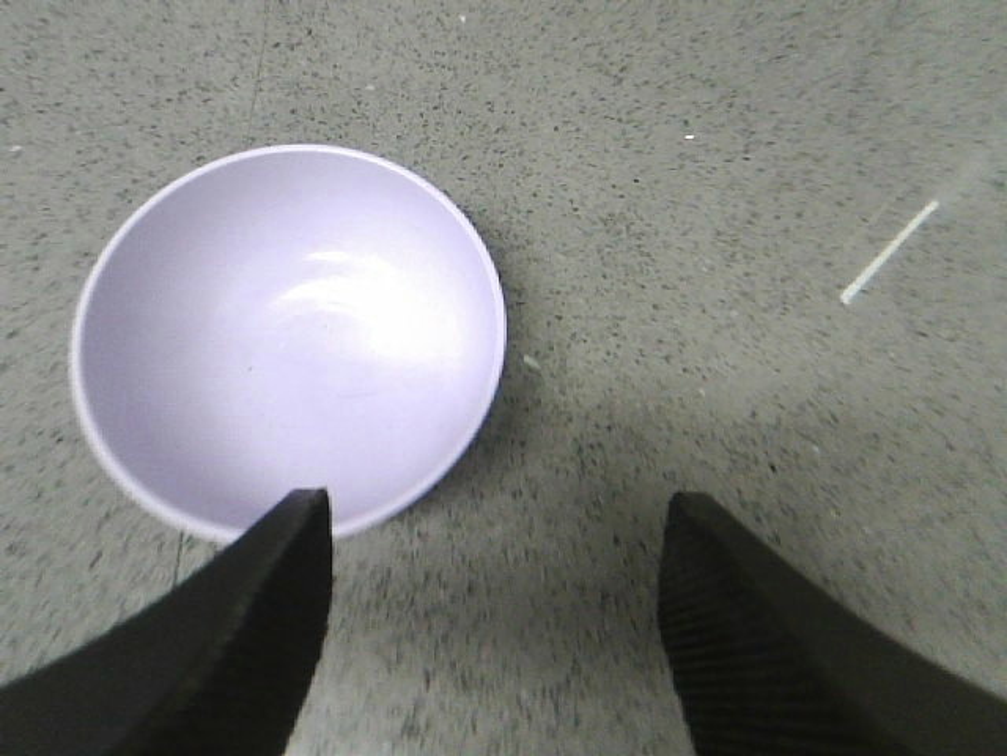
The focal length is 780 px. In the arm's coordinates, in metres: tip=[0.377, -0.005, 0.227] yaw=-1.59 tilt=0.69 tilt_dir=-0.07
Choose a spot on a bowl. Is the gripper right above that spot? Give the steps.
Bowl: pixel (291, 322)
Spot straight below the gripper: (466, 583)
Gap right in the image ≈ -0.070 m
Gap up in the image ≈ 0.095 m
Image right, in the arm's axes = (cos(yaw), sin(yaw)) = (cos(-1.59), sin(-1.59)) = (-0.019, -1.000)
Image up, in the arm's axes = (-sin(yaw), cos(yaw)) = (1.000, -0.019)
Move = gap right × image right + gap up × image up = -0.070 × (-0.019, -1.000) + 0.095 × (1.000, -0.019) = (0.096, 0.068) m
Goal = tip + move = (0.377, -0.005) + (0.096, 0.068) = (0.473, 0.063) m
Distance to move = √(0.096² + 0.068²) = 0.118 m
Lined up (within 0.02 m)? 0.118 ≥ 0.02, so no
